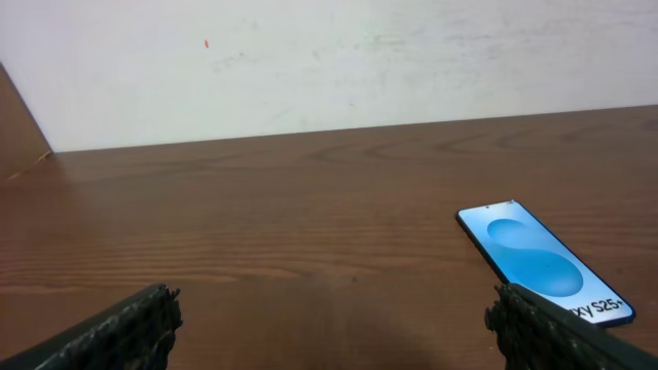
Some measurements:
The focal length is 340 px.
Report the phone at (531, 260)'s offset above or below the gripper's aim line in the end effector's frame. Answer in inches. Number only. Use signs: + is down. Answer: 4.8
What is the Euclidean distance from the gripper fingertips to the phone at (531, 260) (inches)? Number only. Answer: 10.9
